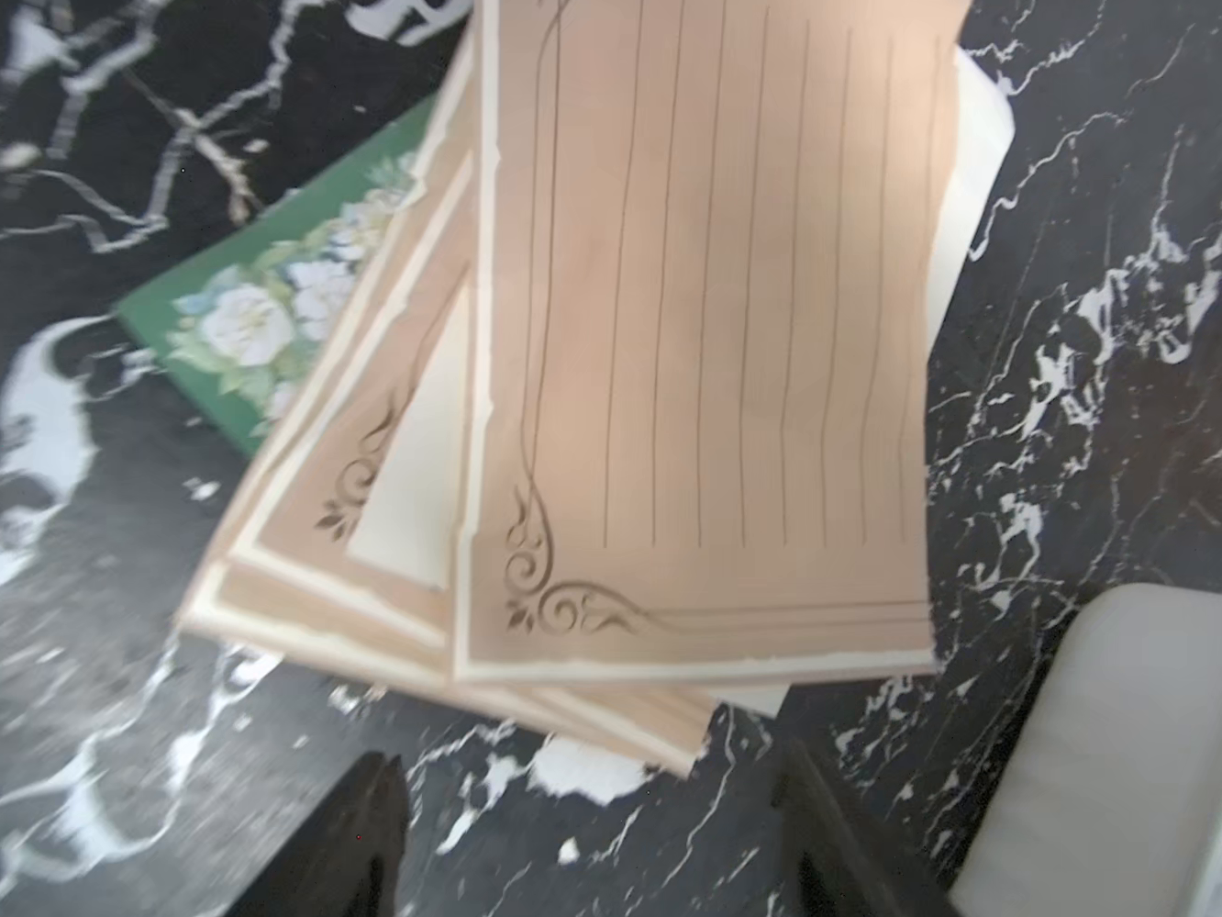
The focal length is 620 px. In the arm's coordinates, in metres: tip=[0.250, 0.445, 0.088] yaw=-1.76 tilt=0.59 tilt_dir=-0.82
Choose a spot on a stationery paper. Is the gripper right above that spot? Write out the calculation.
Stationery paper: at (692, 302)
Going straight down, the gripper lands at: (513, 658)
Offset right in the image ≈ 0.047 m
Offset up in the image ≈ 0.082 m
Image right, in the arm's axes = (cos(yaw), sin(yaw)) = (cos(-1.76), sin(-1.76)) = (-0.188, -0.982)
Image up, in the arm's axes = (-sin(yaw), cos(yaw)) = (0.982, -0.188)
Move = offset right × image right + offset up × image up = 0.047 × (-0.188, -0.982) + 0.082 × (0.982, -0.188) = (0.072, -0.062) m
Goal = tip + move = (0.250, 0.445) + (0.072, -0.062) = (0.322, 0.383) m
Length of the move = √(0.072² + (-0.062)²) = 0.095 m
Lined up (within 0.02 m)? 0.095 ≥ 0.02, so no
